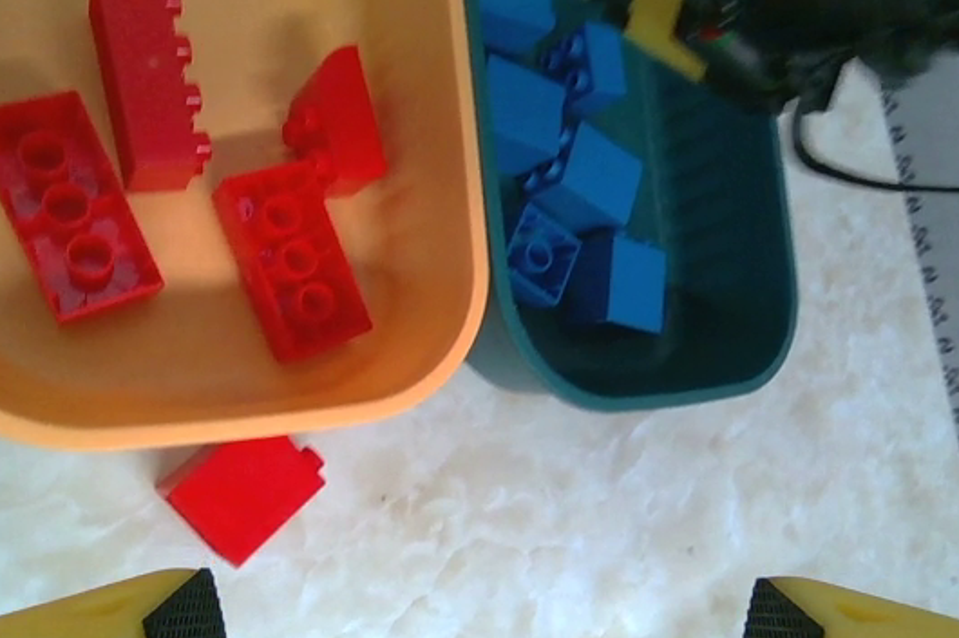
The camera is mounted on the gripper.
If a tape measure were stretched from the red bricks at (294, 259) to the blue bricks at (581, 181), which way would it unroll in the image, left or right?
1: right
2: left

1

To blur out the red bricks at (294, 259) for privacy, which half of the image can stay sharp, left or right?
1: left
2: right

2

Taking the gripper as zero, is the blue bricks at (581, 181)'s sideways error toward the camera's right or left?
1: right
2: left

1

